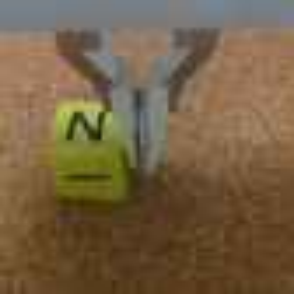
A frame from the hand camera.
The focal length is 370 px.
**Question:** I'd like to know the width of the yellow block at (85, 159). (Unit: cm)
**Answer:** 3.3

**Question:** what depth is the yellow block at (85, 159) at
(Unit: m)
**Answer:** 0.163

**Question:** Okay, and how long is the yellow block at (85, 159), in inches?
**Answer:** 1.8

